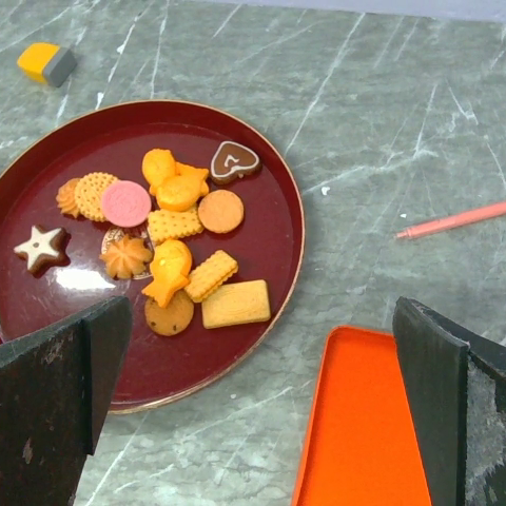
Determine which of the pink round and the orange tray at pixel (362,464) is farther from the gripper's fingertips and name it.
the pink round
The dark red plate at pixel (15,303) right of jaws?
no
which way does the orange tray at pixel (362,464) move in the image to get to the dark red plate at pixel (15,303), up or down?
up
